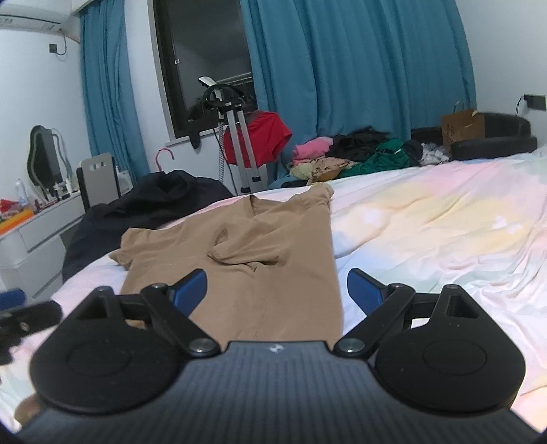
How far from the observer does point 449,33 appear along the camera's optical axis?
1169 mm

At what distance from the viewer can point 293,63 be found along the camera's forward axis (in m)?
1.372

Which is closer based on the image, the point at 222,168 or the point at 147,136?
the point at 222,168

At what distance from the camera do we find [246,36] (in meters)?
1.305

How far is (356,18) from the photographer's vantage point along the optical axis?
1226 mm

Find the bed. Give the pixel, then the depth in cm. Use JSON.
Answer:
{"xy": [427, 219], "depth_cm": 42.2}

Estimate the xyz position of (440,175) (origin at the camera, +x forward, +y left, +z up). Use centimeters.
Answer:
(54.7, -41.0, 10.1)

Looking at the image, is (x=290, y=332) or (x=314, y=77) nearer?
(x=290, y=332)

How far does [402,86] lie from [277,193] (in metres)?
1.337

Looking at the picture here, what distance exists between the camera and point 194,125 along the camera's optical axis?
174.1 centimetres

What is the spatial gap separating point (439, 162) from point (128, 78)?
87.38 inches

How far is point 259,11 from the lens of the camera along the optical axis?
4.064ft

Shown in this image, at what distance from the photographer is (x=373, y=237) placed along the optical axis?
41.7cm

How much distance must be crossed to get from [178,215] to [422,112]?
165.3 centimetres

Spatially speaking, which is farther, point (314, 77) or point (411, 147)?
point (314, 77)

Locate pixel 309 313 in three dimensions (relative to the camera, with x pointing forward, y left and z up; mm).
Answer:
(267, -34, -110)

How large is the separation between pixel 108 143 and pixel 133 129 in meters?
0.259

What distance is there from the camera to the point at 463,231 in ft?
1.195
